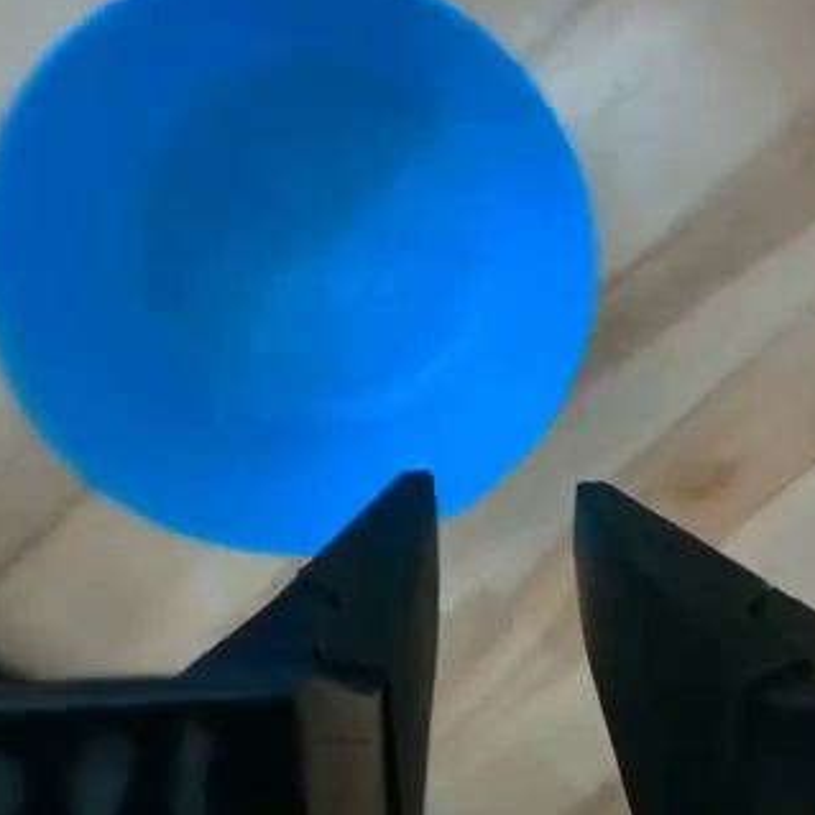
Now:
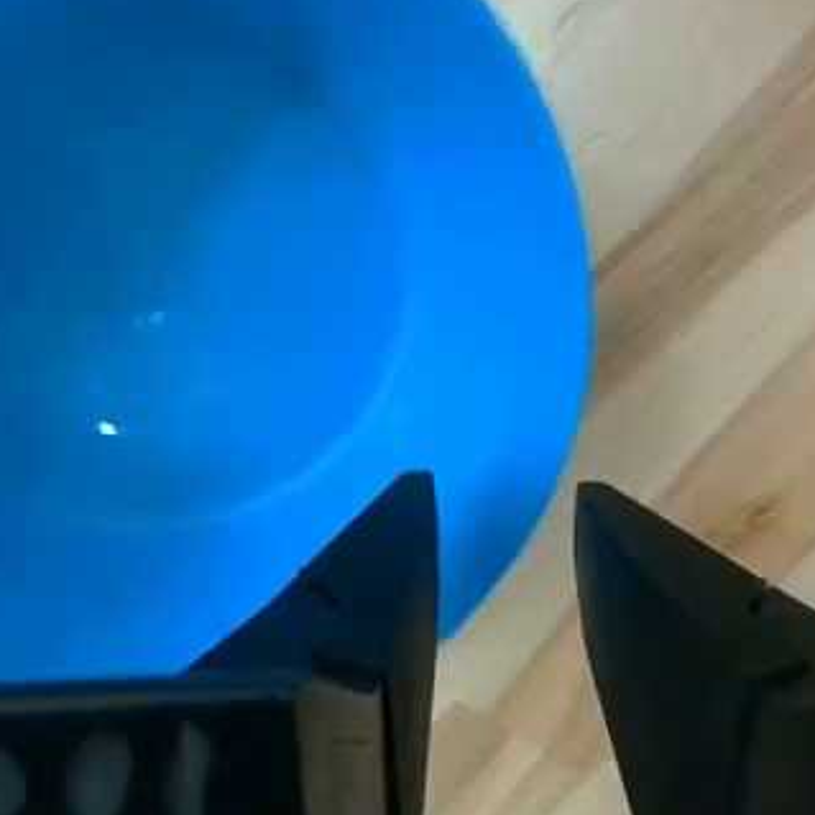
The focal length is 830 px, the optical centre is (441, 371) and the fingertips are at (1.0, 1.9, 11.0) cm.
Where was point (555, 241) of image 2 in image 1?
[572, 264]
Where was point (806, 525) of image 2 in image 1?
[760, 486]
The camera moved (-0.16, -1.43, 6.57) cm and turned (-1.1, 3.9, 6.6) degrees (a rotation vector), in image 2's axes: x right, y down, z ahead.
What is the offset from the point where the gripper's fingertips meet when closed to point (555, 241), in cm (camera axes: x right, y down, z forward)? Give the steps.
In image 1: (572, 264)
Lens distortion: small
Without the rotation = (572, 264) rotated by (1.1, -3.9, -6.6) degrees = (501, 238)
Disparity in x = 501 - 555 = -54 px
Pixels from centre = 501 - 441 = 60 px
Depth = (focal length * move right - pixels from centre * move ahead) / disparity = (830 * (-0.16) - 60 * 6.57) / (-54) = (-132.8 - 394.2) / (-54) = -527 / (-54) = 9.8 cm
Right of the camera = (x - centre x) * depth / focal length = (555 - 441) * 9.8 / 830 = 1.3 cm
Down from the camera = (y - centre y) * depth / focal length = (241 - 371) * 9.8 / 830 = -1.5 cm
Offset = (right, down, depth) - fingertips = (1.3, -1.5, 9.8) - (1.0, 1.9, 11.0) = (0.3, -3.4, -1.2) cm
Would the fingertips close on that exact spot? no
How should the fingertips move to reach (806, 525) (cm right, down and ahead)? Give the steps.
In image 1: (760, 486)
Lens distortion: small
Without the rotation = (760, 486) rotated by (1.1, -3.9, -6.6) degrees = (706, 434)
Disparity in x = 706 - 806 = -100 px
Pixels from centre = 706 - 441 = 265 px
Depth = (focal length * move right - pixels from centre * move ahead) / disparity = (830 * (-0.16) - 265 * 6.57) / (-100) = (-132.8 - 1741.05) / (-100) = -1873.85 / (-100) = 18.7 cm
Right of the camera = (x - centre x) * depth / focal length = (806 - 441) * 18.7 / 830 = 8.2 cm
Down from the camera = (y - centre y) * depth / focal length = (525 - 371) * 18.7 / 830 = 3.5 cm
Offset = (right, down, depth) - fingertips = (8.2, 3.5, 18.7) - (1.0, 1.9, 11.0) = (7.2, 1.6, 7.7) cm
Would the fingertips close on that exact spot? no
